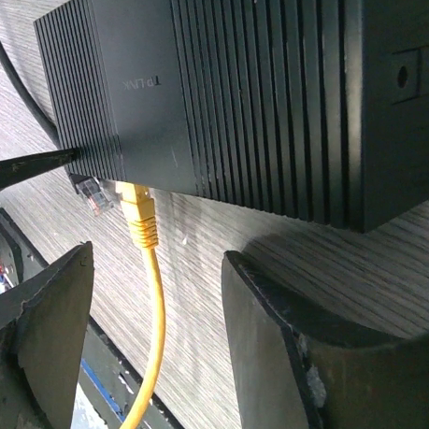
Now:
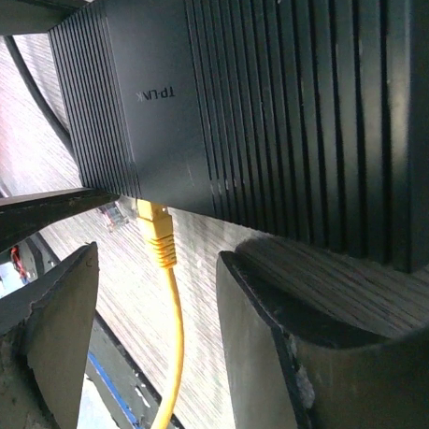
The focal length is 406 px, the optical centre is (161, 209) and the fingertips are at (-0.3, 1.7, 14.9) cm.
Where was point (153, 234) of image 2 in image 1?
[136, 216]
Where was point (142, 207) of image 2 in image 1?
[126, 190]
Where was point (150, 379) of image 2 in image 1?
[133, 365]
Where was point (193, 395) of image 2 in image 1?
[176, 372]
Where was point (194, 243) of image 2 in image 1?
[180, 222]
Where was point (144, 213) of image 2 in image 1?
[128, 197]
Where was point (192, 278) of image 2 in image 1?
[176, 256]
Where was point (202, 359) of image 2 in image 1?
[185, 335]
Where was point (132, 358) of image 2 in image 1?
[115, 345]
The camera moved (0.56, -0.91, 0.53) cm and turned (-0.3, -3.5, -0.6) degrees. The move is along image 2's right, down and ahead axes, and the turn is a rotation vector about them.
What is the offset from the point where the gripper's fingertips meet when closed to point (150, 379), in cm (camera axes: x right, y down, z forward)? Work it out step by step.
Same point in image 1: (133, 365)
Lens distortion: small
Without the rotation = (133, 365) rotated by (0.3, 3.5, 0.6) degrees = (156, 362)
Parallax in y = 362 − 379 = -17 px
Pixels from centre = 362 − 209 = 153 px
Depth = (focal length × move down − pixels from centre × move ahead) / parallax = (406 × (-0.91) − 153 × 0.53) / (-17) = (-369.46 − 81.09) / (-17) = -450.55 / (-17) = 26.5 cm
Right of the camera = (x − centre x) × depth / focal length = (150 − 161) × 26.5 / 406 = -0.7 cm
Down from the camera = (y − centre y) × depth / focal length = (379 − 209) × 26.5 / 406 = 11.1 cm
From the fingertips = (right, down, depth) − fingertips = (-0.7, 11.1, 26.5) − (-0.3, 1.7, 14.9) = (-0.4, 9.4, 11.6) cm
Between the fingers? no
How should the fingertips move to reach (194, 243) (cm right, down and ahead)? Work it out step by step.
Same point in image 1: (180, 222)
Lens distortion: small
Without the rotation = (180, 222) rotated by (0.3, 3.5, 0.6) degrees = (205, 220)
Parallax in y = 220 − 243 = -23 px
Pixels from centre = 220 − 209 = 11 px
Depth = (focal length × move down − pixels from centre × move ahead) / parallax = (406 × (-0.91) − 11 × 0.53) / (-23) = (-369.46 − 5.83) / (-23) = -375.29 / (-23) = 16.3 cm
Right of the camera = (x − centre x) × depth / focal length = (194 − 161) × 16.3 / 406 = 1.3 cm
Down from the camera = (y − centre y) × depth / focal length = (243 − 209) × 16.3 / 406 = 1.4 cm
From the fingertips = (right, down, depth) − fingertips = (1.3, 1.4, 16.3) − (-0.3, 1.7, 14.9) = (1.6, -0.3, 1.4) cm
Between the fingers? maybe
